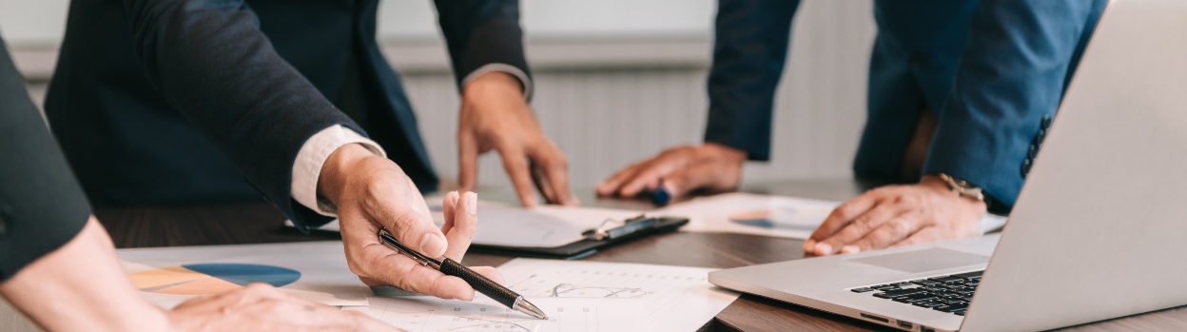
the white shirt cuff seen at x=319, y=159 measured width (meters) ... 0.077
estimated width of the pen seen at x=467, y=277 (meters) ... 0.010
the black clipboard seen at x=592, y=240 camera depth (meters) ... 1.141
camera depth of the clipboard clip seen at x=621, y=229 (meters) ... 1.180
the white shirt cuff seen at x=319, y=159 or the pen seen at x=467, y=277 farther away ... white shirt cuff
the pen seen at x=467, y=277 long side (meters) ... 0.136
